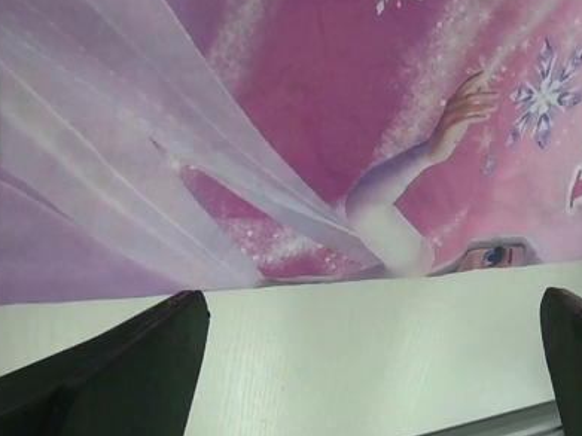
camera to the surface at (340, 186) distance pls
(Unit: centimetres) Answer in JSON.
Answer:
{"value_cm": 30.7}
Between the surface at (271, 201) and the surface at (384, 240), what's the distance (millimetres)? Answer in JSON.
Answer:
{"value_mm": 76}
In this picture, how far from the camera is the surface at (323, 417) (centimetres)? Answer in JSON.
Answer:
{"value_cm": 40.3}
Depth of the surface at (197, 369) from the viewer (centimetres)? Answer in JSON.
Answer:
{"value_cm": 14.5}
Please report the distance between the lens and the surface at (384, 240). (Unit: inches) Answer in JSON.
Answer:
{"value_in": 13.1}
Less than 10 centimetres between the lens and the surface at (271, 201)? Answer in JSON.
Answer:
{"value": false}
